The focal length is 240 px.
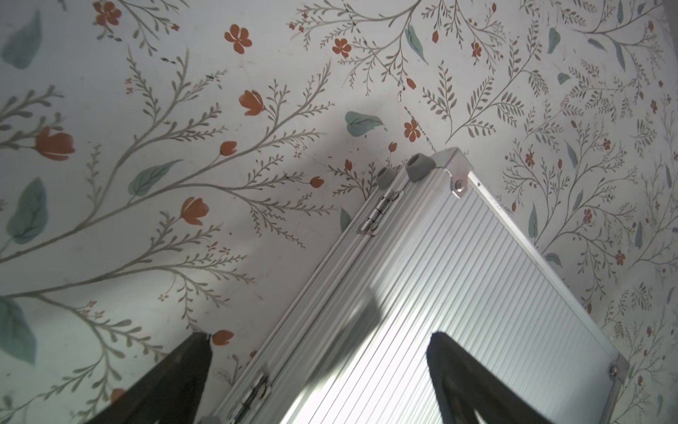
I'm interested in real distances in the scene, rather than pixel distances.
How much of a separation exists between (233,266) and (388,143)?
0.478 feet

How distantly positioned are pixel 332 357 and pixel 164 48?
0.632 ft

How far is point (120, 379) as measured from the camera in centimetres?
13.4

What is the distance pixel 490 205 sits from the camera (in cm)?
13.3

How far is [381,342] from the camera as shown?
0.372 ft

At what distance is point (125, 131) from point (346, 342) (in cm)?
16.6

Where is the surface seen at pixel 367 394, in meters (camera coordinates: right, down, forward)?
(0.020, 0.082, 0.112)

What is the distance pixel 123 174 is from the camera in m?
0.140

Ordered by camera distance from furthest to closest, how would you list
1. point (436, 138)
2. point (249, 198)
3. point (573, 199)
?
point (573, 199) → point (436, 138) → point (249, 198)

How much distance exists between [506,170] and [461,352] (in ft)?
0.735

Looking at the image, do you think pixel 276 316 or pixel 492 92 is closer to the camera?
pixel 276 316

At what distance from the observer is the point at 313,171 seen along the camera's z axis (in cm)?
17.4

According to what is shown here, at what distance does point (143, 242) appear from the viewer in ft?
0.463

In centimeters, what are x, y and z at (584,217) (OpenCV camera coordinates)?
(29.6, 0.9, 27.0)

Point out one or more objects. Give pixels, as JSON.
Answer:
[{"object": "hinges", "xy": [378, 213]}]

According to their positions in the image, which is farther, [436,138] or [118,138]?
[436,138]

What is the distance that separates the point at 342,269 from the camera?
0.130 metres

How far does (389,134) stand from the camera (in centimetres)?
19.5
